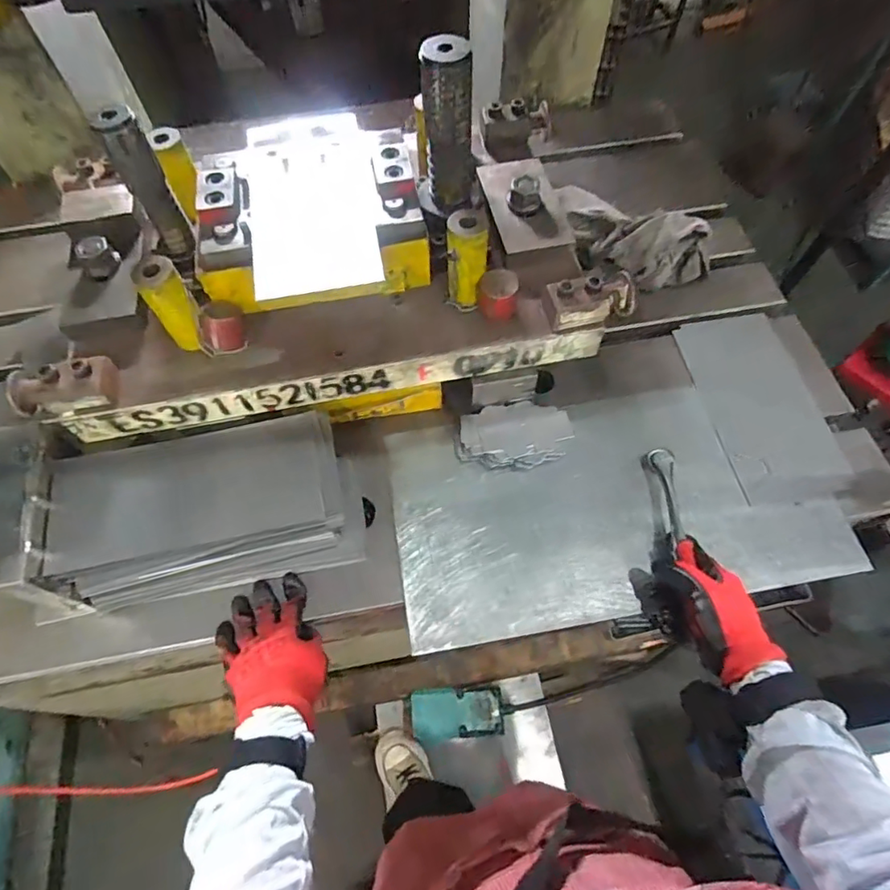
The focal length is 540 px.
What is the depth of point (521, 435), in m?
0.625
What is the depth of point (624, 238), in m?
0.731
